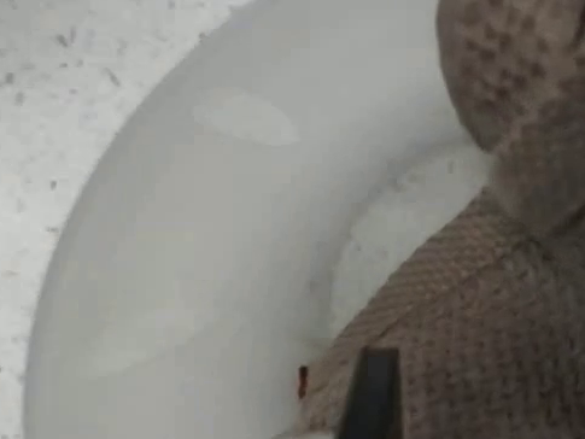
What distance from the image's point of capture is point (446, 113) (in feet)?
0.752

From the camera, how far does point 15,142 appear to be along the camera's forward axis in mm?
252

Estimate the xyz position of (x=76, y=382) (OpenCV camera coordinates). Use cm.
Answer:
(-4.0, 3.1, 17.6)

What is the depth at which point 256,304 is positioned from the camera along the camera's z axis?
23.9cm

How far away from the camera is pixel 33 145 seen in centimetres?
25.2

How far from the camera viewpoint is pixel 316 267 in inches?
9.65

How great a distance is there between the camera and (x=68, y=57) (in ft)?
0.808

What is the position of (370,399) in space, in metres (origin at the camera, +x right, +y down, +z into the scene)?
(0.012, 0.027, 0.130)

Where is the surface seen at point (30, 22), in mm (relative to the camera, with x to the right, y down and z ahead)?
(-64, -49, 246)

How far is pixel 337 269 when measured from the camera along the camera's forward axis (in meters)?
0.246

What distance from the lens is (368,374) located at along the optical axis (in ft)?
0.448

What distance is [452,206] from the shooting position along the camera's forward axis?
23.9cm
